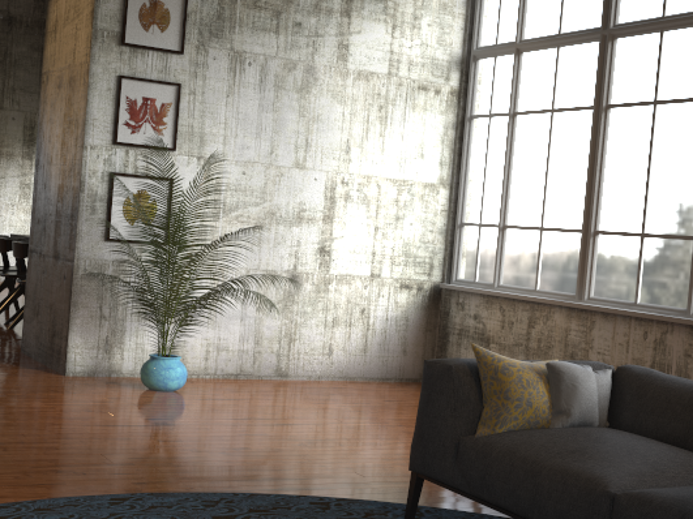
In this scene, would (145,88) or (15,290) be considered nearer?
(145,88)

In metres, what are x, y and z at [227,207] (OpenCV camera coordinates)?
(-1.05, -0.46, 10.19)

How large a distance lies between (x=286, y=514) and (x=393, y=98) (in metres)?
6.07

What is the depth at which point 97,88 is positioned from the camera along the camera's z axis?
9526 mm

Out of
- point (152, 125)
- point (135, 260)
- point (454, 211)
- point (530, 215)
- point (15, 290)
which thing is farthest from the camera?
point (15, 290)

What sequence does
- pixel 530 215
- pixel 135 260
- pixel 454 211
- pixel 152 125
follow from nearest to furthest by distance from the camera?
pixel 135 260
pixel 152 125
pixel 530 215
pixel 454 211

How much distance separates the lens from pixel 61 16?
33.8ft

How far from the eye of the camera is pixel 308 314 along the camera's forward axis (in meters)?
10.7

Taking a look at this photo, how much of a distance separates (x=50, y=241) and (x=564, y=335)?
14.9 ft

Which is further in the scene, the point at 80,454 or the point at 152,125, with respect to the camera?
the point at 152,125

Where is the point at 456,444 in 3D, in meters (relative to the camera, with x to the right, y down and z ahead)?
(0.51, 0.86, 5.41)

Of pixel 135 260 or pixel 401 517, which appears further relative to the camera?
pixel 135 260

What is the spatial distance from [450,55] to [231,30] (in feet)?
7.61

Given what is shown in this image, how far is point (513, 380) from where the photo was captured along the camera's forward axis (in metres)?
5.37

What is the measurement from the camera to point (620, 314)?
30.3ft

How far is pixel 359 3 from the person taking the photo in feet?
35.2

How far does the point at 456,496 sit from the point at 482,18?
19.9 ft

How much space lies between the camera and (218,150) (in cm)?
1010

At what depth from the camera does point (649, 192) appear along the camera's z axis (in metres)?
9.16

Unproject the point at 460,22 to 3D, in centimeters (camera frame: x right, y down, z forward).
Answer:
(109, -229, 1128)

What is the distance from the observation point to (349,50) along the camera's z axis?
10.7 m

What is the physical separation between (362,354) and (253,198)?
186cm

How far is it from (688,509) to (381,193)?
6.99 metres
